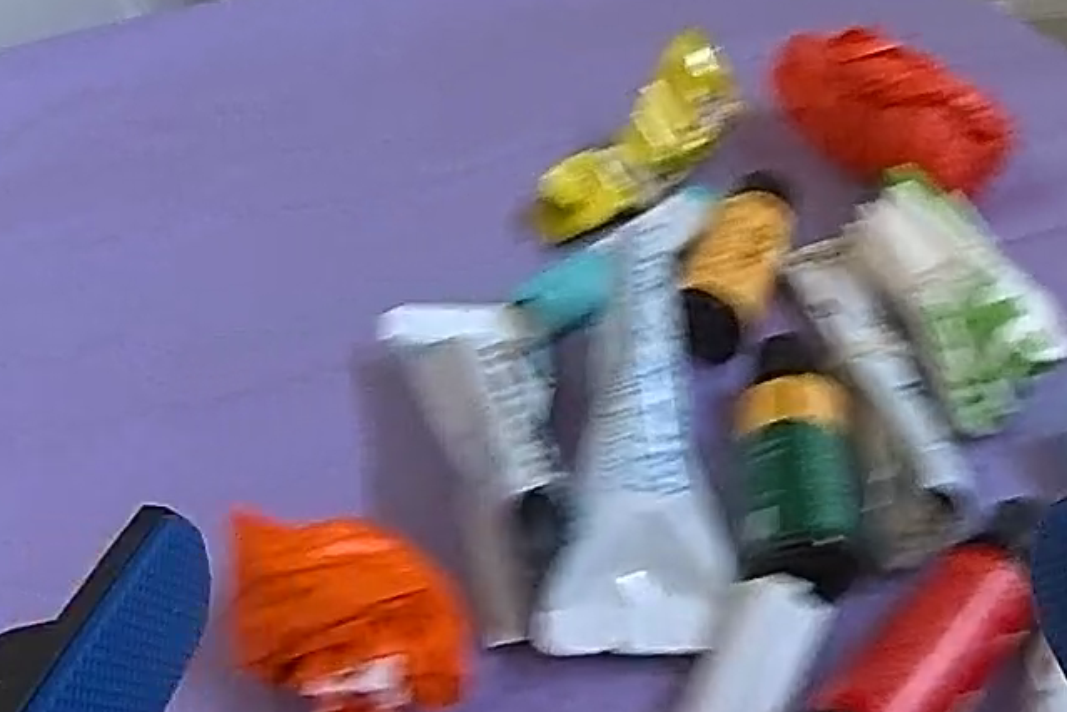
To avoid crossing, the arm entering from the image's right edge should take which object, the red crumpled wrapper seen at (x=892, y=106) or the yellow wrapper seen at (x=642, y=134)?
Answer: The red crumpled wrapper.
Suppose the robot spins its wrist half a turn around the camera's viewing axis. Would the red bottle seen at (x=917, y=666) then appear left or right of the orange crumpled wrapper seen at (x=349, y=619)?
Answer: Left.
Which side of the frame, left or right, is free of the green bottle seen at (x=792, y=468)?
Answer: Left.
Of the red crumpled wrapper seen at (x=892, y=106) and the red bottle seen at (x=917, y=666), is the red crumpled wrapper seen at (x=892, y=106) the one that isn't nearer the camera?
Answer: Yes.
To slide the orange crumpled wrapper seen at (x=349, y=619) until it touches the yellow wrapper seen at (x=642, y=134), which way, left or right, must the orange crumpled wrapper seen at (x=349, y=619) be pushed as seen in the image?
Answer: Right.
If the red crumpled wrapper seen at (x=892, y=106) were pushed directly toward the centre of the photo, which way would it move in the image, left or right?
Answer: Left.
